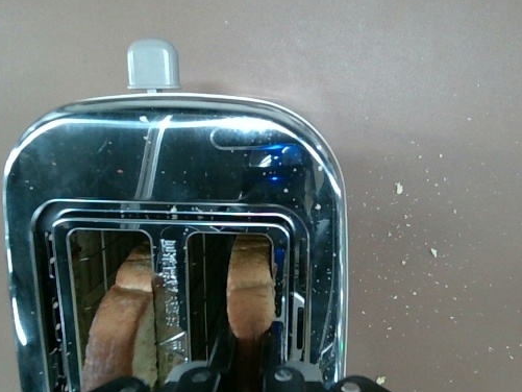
**Question:** Compare the surface at column 68, row 176 with the surface at column 359, row 336: which one is closer to the camera?
(a) the surface at column 68, row 176
(b) the surface at column 359, row 336
**Answer:** (a)

**Question:** The surface at column 455, row 284 nearer to the lens than the bread slice at column 250, row 283?
(a) Yes
(b) No
**Answer:** (b)

**Question:** The surface at column 269, row 308 and the surface at column 486, row 330: which is further from the camera?
(a) the surface at column 486, row 330
(b) the surface at column 269, row 308
**Answer:** (a)

**Question:** From the camera, how far is the surface at column 283, row 272?
(a) 348 millimetres
(b) 41 millimetres
(c) 83 millimetres
(d) 170 millimetres
**Answer:** (d)

**Question:** Looking at this photo, what's the depth of the surface at column 120, row 211?
(a) 90 millimetres
(b) 167 millimetres
(c) 48 millimetres
(d) 26 millimetres
**Answer:** (b)

